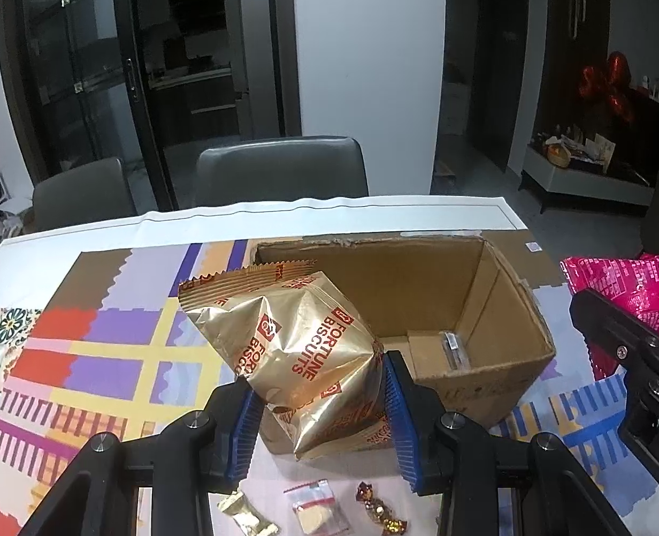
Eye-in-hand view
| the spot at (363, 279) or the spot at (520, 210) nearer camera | spot at (363, 279) |
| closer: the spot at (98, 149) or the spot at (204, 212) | spot at (204, 212) |
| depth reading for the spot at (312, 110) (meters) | 1.23 |
